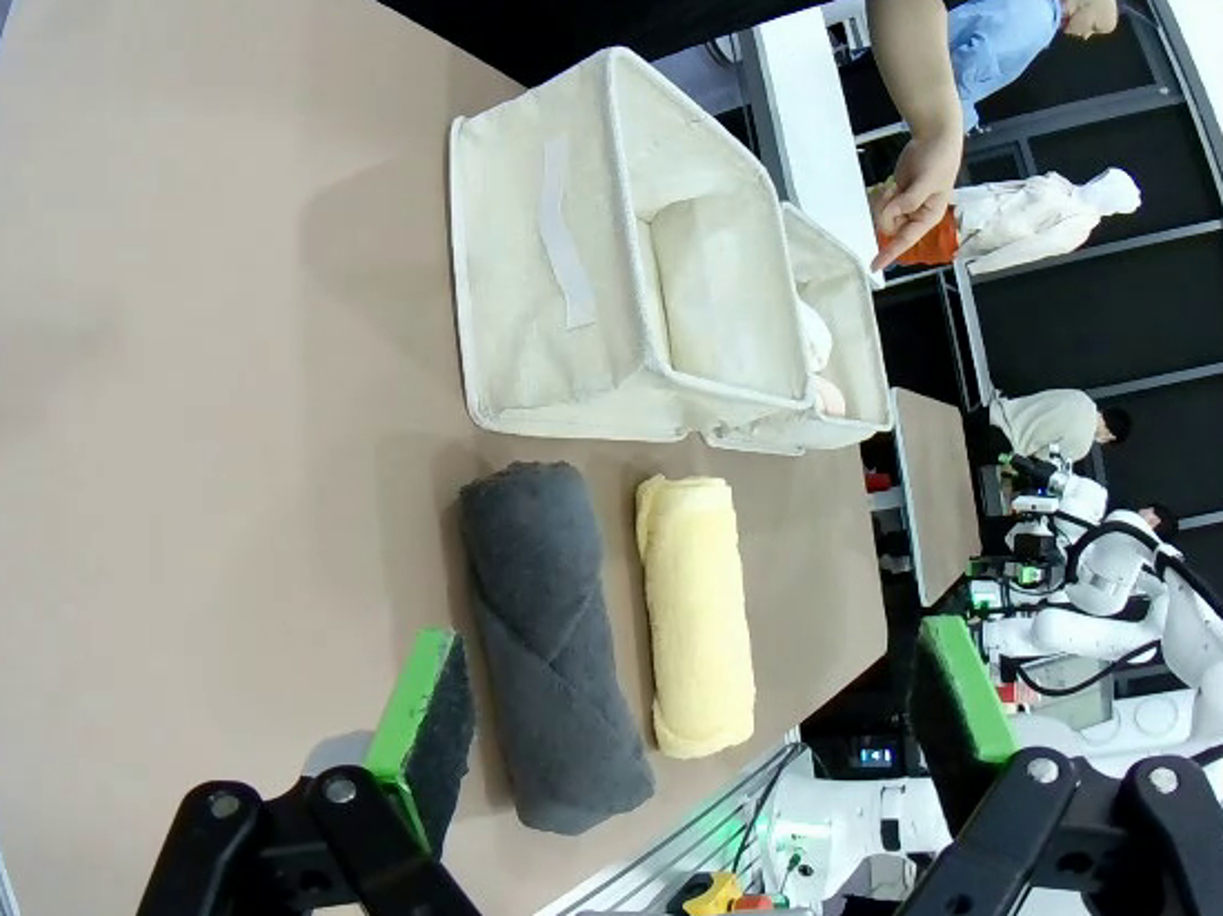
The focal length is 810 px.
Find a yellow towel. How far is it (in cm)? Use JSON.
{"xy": [706, 694], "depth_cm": 57.0}
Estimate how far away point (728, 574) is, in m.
0.61
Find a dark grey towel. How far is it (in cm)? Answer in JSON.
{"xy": [572, 745], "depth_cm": 40.9}
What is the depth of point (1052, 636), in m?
1.90
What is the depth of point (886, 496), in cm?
219.6
